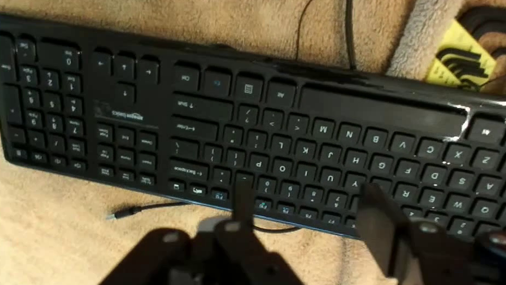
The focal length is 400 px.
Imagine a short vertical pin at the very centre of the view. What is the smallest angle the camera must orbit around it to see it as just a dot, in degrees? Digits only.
27
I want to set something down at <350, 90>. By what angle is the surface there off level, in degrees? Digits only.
15
